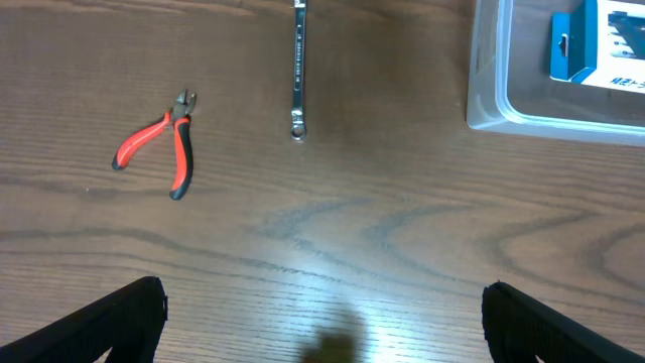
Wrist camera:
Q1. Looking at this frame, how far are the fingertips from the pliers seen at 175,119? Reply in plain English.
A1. The pliers seen at 175,119 is located 299 mm from the end effector's fingertips.

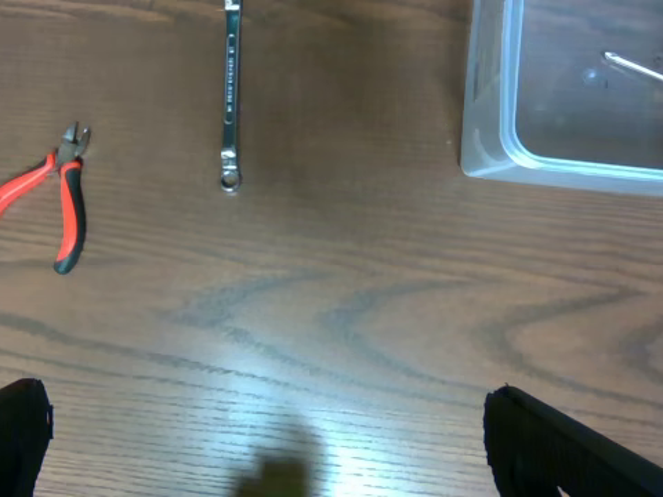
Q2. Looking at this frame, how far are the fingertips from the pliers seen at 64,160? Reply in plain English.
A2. The pliers seen at 64,160 is located 299 mm from the end effector's fingertips.

